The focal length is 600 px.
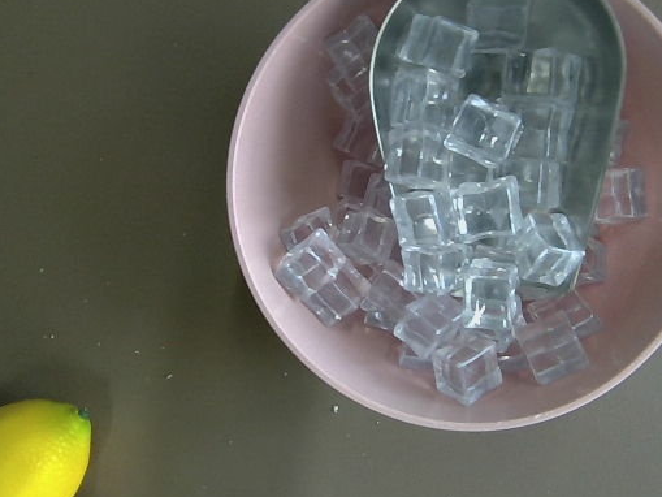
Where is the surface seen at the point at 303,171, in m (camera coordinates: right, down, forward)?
(-0.014, -0.040, 0.313)

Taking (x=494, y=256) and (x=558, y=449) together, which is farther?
(x=558, y=449)

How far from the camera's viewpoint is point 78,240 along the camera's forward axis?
359mm

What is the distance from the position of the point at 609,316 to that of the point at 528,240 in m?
0.064

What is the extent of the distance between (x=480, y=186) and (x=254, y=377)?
180mm

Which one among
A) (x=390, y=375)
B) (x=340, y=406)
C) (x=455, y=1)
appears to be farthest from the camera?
(x=340, y=406)

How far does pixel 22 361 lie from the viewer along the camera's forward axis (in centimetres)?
36.3

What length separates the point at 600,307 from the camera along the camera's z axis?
285 millimetres

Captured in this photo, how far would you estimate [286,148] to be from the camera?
0.293 metres

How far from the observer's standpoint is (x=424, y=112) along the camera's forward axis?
25.6 centimetres

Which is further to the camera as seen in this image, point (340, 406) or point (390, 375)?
point (340, 406)

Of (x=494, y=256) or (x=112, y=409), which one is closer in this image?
(x=494, y=256)

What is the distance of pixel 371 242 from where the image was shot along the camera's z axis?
0.289 meters

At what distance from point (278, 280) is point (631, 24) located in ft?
0.607

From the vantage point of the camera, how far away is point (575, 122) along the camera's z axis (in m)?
0.249

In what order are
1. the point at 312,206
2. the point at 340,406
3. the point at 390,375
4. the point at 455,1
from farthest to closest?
1. the point at 340,406
2. the point at 312,206
3. the point at 390,375
4. the point at 455,1

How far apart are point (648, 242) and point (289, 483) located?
235 millimetres

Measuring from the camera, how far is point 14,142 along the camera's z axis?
0.361 metres

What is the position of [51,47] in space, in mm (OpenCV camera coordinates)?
(-164, -118, 358)

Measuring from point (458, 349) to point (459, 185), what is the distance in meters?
0.073

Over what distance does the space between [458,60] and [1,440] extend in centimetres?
29.0

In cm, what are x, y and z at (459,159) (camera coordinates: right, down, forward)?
(5.5, -3.8, 25.4)

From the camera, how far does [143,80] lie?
13.96 inches
